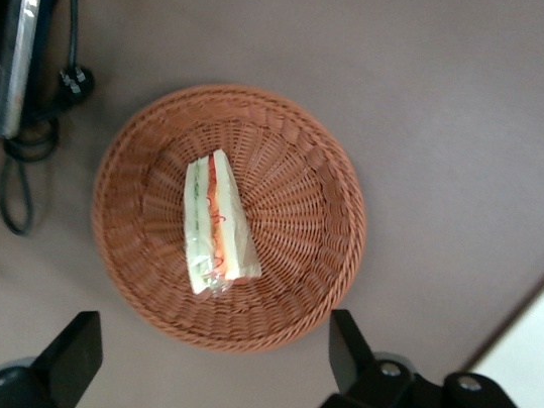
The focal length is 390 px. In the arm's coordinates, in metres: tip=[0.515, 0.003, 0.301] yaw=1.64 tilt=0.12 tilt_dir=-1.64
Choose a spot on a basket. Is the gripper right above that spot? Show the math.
Basket: pixel (303, 212)
Spot straight below the gripper: (283, 196)
Gap right in the image ≈ 0.022 m
Gap up in the image ≈ -0.019 m
Image right, in the arm's axes = (cos(yaw), sin(yaw)) = (cos(1.64), sin(1.64)) = (-0.069, 0.998)
Image up, in the arm's axes = (-sin(yaw), cos(yaw)) = (-0.998, -0.069)
Move = gap right × image right + gap up × image up = 0.022 × (-0.069, 0.998) + (-0.019) × (-0.998, -0.069) = (0.017, 0.023) m
Target = tip + move = (0.515, 0.003) + (0.017, 0.023) = (0.532, 0.026) m
Length of the move = √(0.017² + 0.023²) = 0.029 m
Lined up (within 0.02 m)? 0.029 ≥ 0.02, so no
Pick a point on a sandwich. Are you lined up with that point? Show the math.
Sandwich: pixel (217, 227)
Spot straight below the gripper: (283, 196)
Gap right in the image ≈ -0.057 m
Gap up in the image ≈ -0.017 m
Image right, in the arm's axes = (cos(yaw), sin(yaw)) = (cos(1.64), sin(1.64)) = (-0.069, 0.998)
Image up, in the arm's axes = (-sin(yaw), cos(yaw)) = (-0.998, -0.069)
Move = gap right × image right + gap up × image up = -0.057 × (-0.069, 0.998) + (-0.017) × (-0.998, -0.069) = (0.021, -0.056) m
Target = tip + move = (0.515, 0.003) + (0.021, -0.056) = (0.536, -0.053) m
Length of the move = √(0.021² + (-0.056)²) = 0.060 m
Lined up (within 0.02 m)? 0.060 ≥ 0.02, so no
